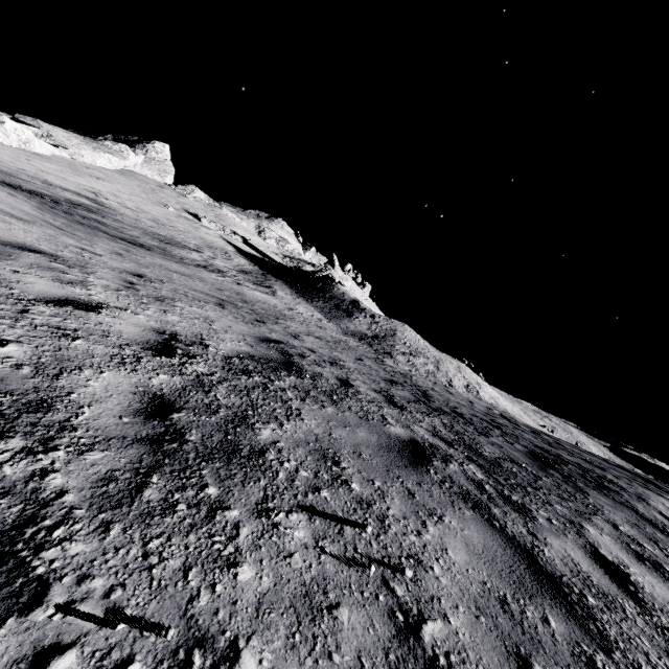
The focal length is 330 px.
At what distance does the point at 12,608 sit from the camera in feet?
3.37

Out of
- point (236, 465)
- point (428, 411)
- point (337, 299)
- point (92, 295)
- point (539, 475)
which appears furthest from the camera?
point (337, 299)

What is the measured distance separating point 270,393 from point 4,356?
7.37 ft

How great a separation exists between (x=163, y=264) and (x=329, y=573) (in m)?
12.0

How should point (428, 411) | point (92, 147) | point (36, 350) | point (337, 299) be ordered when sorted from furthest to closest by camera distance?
1. point (92, 147)
2. point (337, 299)
3. point (428, 411)
4. point (36, 350)

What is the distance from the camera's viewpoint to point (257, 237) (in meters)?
48.0

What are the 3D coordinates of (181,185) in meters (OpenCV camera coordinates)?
(-20.89, -20.32, 45.62)

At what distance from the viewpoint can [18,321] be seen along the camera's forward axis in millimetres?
2689

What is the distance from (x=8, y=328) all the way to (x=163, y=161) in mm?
53982

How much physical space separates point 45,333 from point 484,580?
3.68 m

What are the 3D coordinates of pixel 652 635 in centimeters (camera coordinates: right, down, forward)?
(222, 209, 233)

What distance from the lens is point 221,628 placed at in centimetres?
121

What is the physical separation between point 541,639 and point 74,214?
18.4 metres

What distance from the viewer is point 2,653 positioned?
0.92 meters

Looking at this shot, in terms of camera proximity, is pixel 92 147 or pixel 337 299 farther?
pixel 92 147

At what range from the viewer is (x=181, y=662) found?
1066 millimetres

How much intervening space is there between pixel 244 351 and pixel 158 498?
11.9 feet

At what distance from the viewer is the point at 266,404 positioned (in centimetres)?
348

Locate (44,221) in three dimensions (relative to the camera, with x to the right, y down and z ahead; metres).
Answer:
(-6.62, -2.59, 7.63)

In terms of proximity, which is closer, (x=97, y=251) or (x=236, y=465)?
(x=236, y=465)

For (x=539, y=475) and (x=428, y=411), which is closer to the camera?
(x=539, y=475)

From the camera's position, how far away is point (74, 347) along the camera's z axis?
9.02 feet

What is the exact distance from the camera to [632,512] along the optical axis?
5008 mm
